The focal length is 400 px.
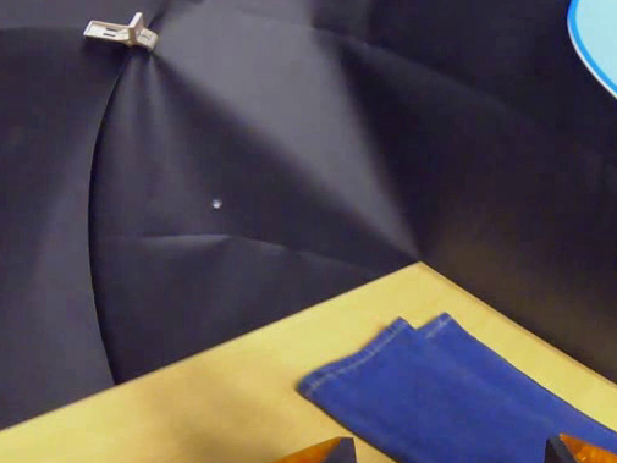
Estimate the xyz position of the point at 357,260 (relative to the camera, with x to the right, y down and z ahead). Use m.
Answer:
(0.073, 0.050, 0.583)

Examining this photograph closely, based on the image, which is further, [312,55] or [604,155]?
[312,55]

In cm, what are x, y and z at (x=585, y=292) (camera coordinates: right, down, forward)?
(32.2, 8.0, 36.9)

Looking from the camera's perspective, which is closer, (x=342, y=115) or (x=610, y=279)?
(x=610, y=279)

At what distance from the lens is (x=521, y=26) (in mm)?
317

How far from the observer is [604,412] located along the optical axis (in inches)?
12.29

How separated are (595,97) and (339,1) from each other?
0.359 metres

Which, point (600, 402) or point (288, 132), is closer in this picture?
point (600, 402)

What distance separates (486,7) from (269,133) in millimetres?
325

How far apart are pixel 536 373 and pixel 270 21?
2.037 ft

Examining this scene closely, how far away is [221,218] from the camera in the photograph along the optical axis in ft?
1.885

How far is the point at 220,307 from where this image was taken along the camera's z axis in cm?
56.4

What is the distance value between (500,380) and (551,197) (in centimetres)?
23.9

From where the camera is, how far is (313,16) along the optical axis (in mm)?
471

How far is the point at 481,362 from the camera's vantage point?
14.34 inches

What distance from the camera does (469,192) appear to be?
0.446 m

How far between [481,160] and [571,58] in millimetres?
173

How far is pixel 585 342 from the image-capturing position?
0.387m

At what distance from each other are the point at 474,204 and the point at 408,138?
5.09 inches

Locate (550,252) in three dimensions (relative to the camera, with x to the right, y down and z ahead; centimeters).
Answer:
(27.9, 2.4, 39.1)

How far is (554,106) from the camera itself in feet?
1.065
